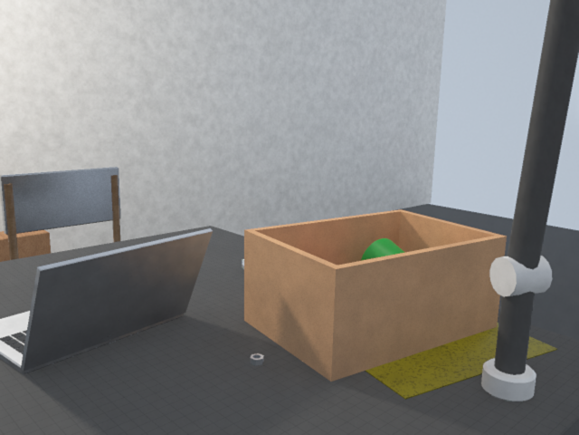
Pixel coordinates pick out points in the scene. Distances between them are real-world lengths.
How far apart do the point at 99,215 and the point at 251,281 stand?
1328mm

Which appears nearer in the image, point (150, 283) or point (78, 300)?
point (78, 300)

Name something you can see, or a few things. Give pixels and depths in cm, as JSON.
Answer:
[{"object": "laptop", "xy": [102, 300], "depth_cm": 84.2}]

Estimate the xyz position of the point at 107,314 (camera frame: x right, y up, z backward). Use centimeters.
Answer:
(-28.5, -15.1, -86.8)

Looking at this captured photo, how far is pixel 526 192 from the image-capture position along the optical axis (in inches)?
27.96

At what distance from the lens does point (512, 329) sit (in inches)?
29.70

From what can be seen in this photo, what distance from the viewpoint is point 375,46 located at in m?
5.10

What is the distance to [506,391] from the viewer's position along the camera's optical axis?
2.490ft

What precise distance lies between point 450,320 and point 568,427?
10.10 inches

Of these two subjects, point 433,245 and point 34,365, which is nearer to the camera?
point 34,365

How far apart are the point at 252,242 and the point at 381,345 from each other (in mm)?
277

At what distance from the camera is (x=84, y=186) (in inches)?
81.27

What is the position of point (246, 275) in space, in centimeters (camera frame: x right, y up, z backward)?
(-7.7, -10.4, -98.9)

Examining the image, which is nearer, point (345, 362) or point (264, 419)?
point (264, 419)

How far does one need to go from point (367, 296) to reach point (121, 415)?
371 mm

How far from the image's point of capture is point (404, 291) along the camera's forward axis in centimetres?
85.4

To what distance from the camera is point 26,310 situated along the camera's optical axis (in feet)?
3.42

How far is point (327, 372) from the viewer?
2.658ft
